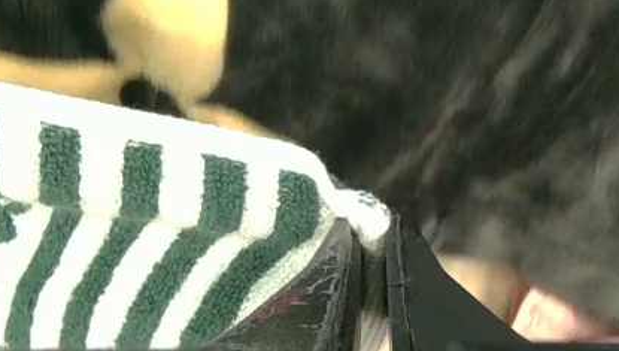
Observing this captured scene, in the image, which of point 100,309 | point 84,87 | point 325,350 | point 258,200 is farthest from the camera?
point 84,87

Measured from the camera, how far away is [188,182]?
15.3 cm

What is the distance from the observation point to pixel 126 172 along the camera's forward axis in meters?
0.154

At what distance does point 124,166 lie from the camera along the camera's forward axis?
153mm

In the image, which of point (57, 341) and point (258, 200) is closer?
point (258, 200)

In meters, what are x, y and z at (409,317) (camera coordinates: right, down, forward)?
(0.014, 0.019, 0.088)

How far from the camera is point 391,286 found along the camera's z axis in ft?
0.337

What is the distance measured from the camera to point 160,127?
0.147 meters

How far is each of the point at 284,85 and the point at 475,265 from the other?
128 mm

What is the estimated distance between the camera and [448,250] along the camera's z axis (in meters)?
0.261

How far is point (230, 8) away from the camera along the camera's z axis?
19.1cm

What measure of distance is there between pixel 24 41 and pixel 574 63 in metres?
0.171

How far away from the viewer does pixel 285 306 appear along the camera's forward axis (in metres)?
0.094

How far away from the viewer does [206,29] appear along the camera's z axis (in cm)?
19.7

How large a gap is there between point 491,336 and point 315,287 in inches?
1.22

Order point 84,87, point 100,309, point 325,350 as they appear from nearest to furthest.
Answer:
1. point 325,350
2. point 100,309
3. point 84,87

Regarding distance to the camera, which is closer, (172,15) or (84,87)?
(172,15)

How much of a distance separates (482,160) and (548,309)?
0.097m

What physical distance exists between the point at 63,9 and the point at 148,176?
0.076m

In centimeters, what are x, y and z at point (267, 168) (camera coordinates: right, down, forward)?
(-0.9, -0.2, 14.5)

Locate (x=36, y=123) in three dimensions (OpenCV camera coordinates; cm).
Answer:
(-5.9, -1.2, 15.0)

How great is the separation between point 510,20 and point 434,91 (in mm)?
32

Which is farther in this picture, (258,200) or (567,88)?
(567,88)
